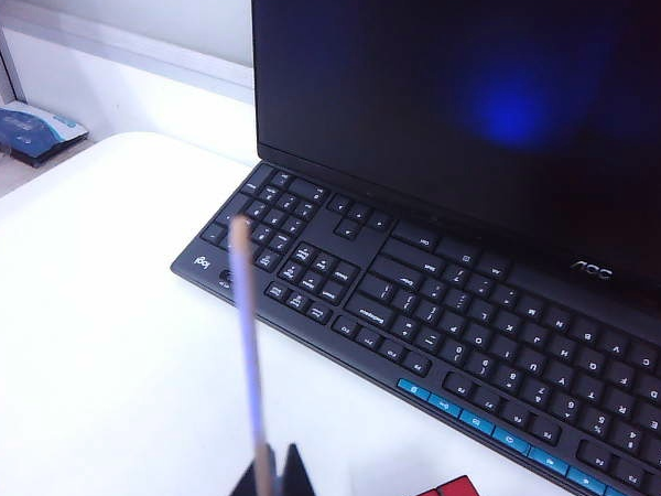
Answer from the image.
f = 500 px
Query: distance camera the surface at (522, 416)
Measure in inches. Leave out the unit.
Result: 12.9
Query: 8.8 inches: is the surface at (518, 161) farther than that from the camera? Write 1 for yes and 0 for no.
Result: 1
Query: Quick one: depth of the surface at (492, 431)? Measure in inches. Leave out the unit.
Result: 12.9
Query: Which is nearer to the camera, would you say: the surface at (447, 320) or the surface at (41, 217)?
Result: surface at (447, 320)
